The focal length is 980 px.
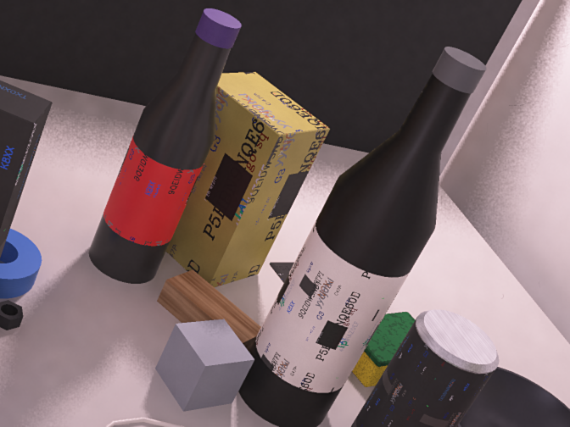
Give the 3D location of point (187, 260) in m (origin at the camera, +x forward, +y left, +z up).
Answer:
(0.851, 0.085, -0.041)

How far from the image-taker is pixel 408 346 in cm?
69.8

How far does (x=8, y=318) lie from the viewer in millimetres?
690

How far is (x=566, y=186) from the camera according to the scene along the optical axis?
3.763 feet

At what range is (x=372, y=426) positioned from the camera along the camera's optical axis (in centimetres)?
72.0

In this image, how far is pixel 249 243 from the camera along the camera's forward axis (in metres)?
0.847

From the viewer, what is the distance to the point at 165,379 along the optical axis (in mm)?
717

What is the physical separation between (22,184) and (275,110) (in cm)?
23.8

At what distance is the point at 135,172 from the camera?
759 mm

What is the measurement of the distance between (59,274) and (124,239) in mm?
58

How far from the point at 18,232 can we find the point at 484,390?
420 millimetres

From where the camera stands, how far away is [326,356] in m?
0.698

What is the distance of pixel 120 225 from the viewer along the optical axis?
779mm

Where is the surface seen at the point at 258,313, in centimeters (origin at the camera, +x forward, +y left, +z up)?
(84.4, 2.3, -8.7)

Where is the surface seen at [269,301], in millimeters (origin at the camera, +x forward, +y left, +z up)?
(868, 14, -78)
